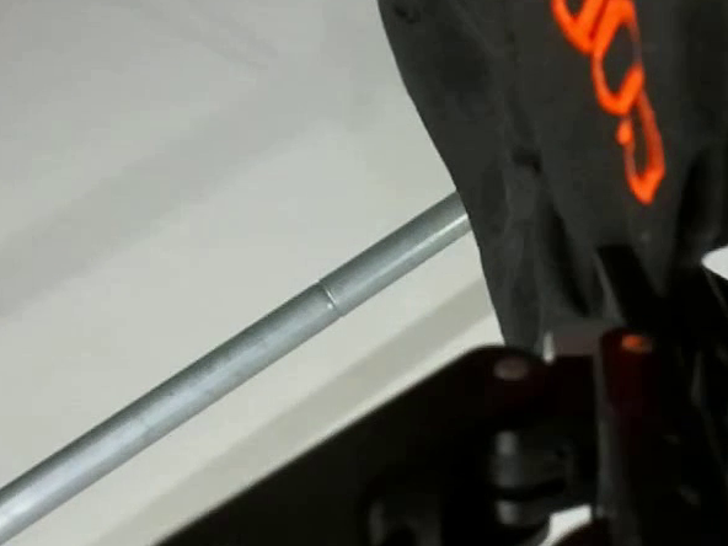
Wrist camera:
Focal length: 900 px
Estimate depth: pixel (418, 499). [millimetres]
102 mm
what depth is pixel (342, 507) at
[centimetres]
9.6 cm
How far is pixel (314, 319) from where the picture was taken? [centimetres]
58.0 cm
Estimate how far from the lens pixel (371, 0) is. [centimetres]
88.9 cm
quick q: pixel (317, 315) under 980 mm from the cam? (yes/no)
yes
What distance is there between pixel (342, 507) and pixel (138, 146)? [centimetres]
79.6 cm
